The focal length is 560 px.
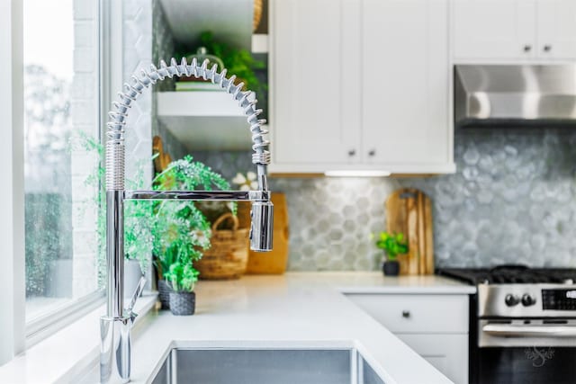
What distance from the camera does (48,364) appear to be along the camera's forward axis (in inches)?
38.7

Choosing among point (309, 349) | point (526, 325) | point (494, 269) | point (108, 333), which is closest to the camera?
point (108, 333)

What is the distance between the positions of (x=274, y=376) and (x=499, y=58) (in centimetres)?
197

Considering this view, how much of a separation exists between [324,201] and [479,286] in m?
0.92

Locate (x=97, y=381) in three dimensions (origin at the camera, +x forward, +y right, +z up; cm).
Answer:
(106, -36, -36)

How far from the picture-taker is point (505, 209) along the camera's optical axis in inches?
117

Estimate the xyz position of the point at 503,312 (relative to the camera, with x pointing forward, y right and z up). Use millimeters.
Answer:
(2336, 903, -505)

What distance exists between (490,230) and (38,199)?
2.37 meters

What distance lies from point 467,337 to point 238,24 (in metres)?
1.64

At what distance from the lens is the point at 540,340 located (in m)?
2.32

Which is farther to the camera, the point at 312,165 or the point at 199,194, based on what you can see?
the point at 312,165

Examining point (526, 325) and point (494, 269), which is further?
point (494, 269)

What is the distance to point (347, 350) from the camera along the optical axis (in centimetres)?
138

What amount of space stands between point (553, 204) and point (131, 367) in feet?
8.55

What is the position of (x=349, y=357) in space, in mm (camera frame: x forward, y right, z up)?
(1377, 152, -409)

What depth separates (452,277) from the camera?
266cm

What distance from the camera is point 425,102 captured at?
2.62 metres

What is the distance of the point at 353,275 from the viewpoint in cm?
283

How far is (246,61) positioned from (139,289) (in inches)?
68.6

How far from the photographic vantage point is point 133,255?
4.87 feet

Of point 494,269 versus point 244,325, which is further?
point 494,269

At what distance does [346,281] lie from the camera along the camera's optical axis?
258 cm

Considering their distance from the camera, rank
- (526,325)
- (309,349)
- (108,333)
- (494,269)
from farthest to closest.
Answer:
(494,269)
(526,325)
(309,349)
(108,333)
